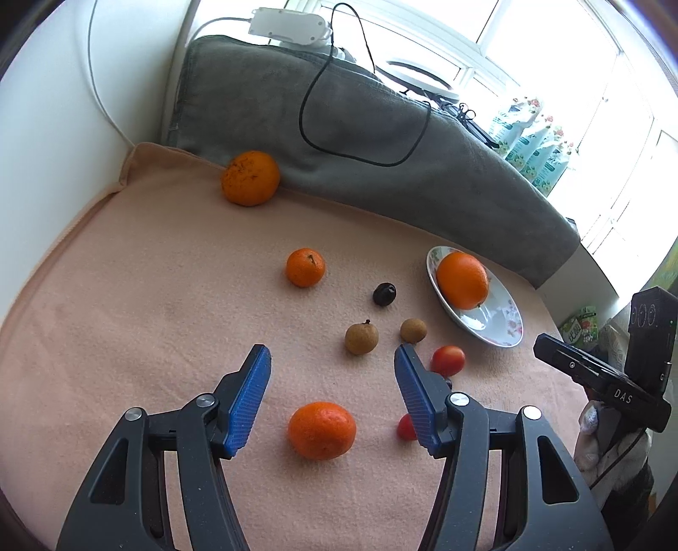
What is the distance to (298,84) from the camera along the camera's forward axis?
249 mm

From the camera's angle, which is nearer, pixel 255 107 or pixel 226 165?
pixel 255 107

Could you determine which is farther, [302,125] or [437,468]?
[302,125]

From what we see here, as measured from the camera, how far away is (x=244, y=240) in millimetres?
258

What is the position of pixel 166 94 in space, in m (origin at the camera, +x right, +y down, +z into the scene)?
(-0.233, -0.260, 0.234)

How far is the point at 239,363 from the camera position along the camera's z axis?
0.560 feet

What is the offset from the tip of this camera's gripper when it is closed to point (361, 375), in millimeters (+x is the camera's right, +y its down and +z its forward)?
(22, 41, 71)

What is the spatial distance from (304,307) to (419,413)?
0.17 metres

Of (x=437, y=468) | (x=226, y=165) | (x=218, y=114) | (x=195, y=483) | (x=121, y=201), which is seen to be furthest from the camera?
(x=226, y=165)

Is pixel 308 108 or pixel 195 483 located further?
pixel 308 108

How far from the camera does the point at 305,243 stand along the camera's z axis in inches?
11.51

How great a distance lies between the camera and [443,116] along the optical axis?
0.29 m

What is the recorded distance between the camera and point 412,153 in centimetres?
31.1

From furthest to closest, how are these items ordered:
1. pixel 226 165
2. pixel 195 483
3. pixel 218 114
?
1. pixel 226 165
2. pixel 218 114
3. pixel 195 483

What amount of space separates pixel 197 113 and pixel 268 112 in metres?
0.10

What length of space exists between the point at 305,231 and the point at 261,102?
182 millimetres

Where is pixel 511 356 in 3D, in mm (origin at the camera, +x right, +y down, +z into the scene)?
(249, 105, 294)

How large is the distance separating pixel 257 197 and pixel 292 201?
6.4cm

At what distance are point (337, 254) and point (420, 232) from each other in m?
0.18

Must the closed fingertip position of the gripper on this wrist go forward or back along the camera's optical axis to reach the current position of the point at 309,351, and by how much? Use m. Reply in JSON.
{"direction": "forward", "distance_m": 0.072}

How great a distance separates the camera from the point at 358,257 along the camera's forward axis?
31.2 cm

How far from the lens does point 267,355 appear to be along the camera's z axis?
116 mm

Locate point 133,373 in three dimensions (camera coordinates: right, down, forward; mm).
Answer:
(-134, 61, 128)

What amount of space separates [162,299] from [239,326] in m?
0.07

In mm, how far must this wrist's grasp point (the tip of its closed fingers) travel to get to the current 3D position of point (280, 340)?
82

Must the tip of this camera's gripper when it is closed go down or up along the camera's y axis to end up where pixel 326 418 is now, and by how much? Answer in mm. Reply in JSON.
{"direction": "down", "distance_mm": 42}

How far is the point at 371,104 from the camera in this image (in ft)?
0.86
